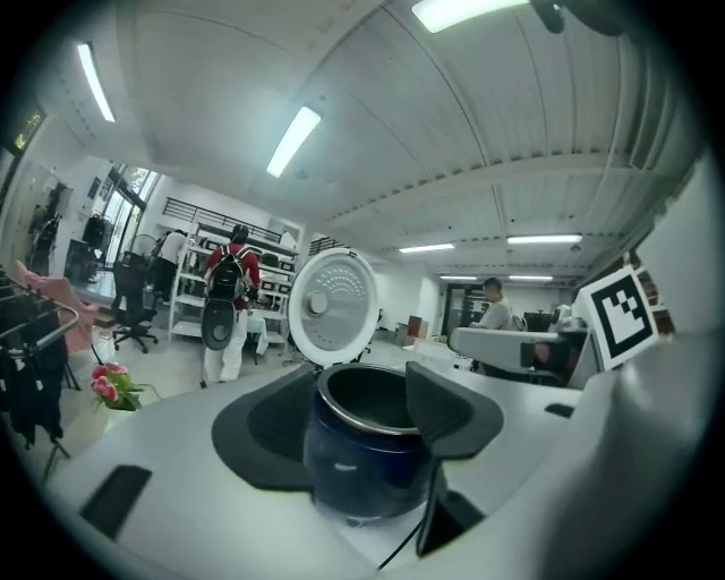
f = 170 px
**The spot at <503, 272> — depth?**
Approx. 4.2 m

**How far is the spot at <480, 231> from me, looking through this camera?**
Approx. 3.0 m

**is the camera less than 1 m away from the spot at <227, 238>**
No

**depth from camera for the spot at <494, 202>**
Approx. 2.0 m

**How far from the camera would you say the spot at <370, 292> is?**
Approx. 0.5 m

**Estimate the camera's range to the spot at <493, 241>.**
Approx. 3.1 m

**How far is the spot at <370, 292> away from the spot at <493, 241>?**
Approx. 4.0 m

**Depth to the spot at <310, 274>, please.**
Approx. 0.3 m

